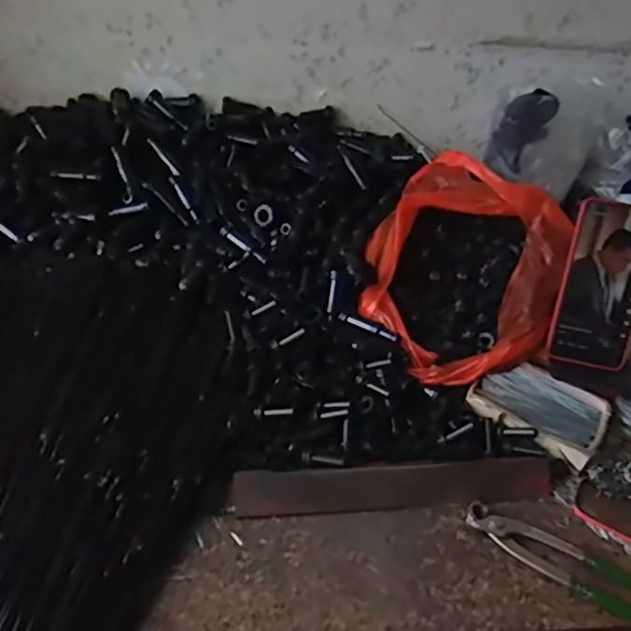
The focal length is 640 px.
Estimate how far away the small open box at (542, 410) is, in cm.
64.1
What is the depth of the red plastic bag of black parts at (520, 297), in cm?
68.7
